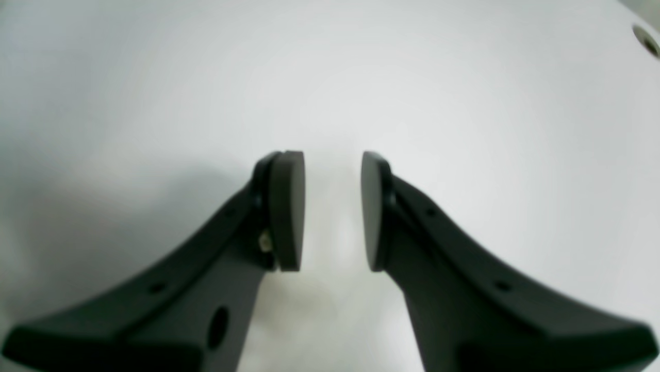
What's the depth to the spot at (521,240)? Answer: Roughly 217 mm from the viewpoint.
Taking depth into account, what's the distance between the spot at (133,80) and the spot at (101,238)? Answer: My estimate is 124 mm.
From the camera, how far is the spot at (101,238)? Answer: Maybe 173 mm.
Is the spot at (309,291) farther from the camera than the spot at (535,236)? Answer yes or no. Answer: no
